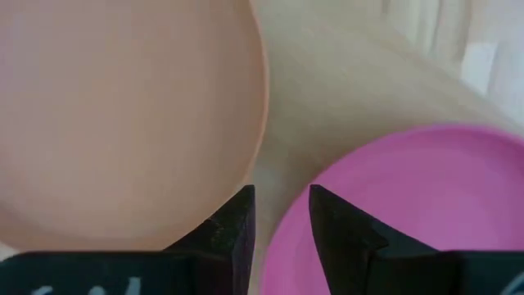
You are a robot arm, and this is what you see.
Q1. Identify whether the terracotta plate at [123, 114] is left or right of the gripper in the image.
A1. left

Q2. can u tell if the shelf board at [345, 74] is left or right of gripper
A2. right

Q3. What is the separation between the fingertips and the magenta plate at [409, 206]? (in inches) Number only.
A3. 4

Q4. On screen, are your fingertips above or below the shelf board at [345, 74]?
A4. below

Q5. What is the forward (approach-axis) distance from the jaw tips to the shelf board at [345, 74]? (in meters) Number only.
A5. 0.06

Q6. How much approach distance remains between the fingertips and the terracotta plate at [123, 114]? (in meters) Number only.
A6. 0.05

